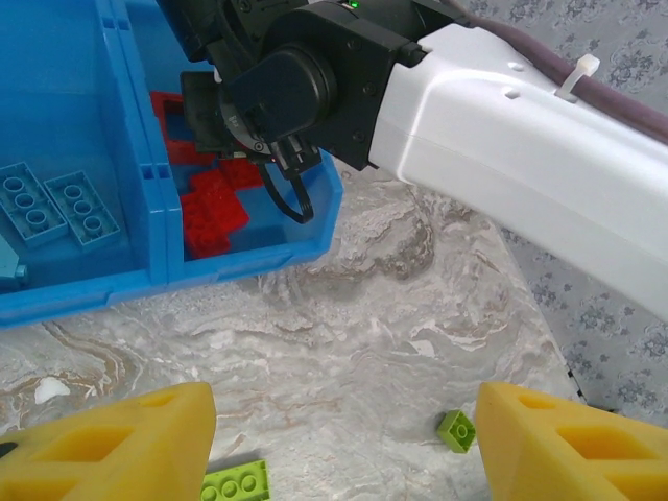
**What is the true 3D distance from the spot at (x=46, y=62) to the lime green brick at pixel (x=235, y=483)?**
about 38.8 cm

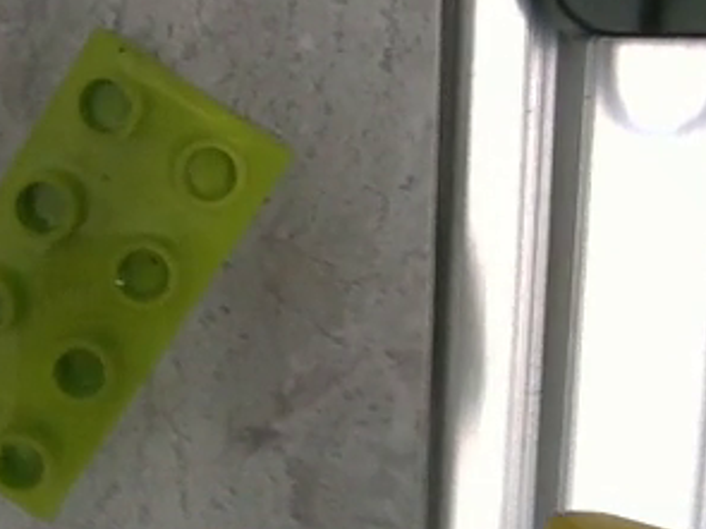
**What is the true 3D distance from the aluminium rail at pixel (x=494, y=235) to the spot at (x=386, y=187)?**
about 1.8 cm

